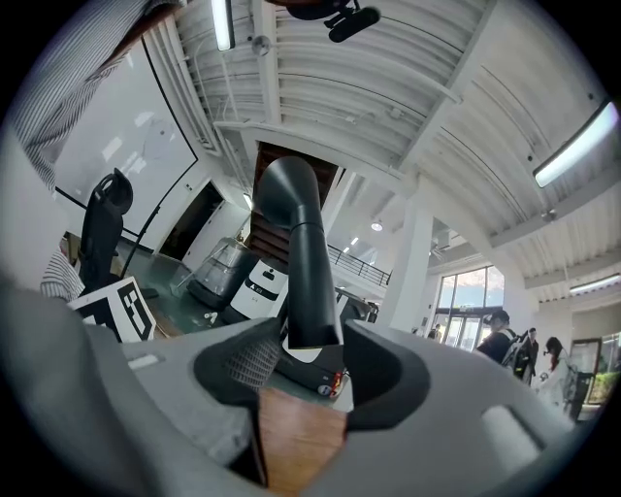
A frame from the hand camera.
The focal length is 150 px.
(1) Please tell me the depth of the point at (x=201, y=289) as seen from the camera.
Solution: 181.5cm
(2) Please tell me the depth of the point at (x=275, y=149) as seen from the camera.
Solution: 196.2cm
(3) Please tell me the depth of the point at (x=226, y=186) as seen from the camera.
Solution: 336.0cm
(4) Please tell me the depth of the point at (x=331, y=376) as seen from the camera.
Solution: 114.2cm
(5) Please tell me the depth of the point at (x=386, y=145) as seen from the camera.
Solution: 137.0cm
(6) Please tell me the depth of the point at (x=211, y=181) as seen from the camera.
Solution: 286.3cm
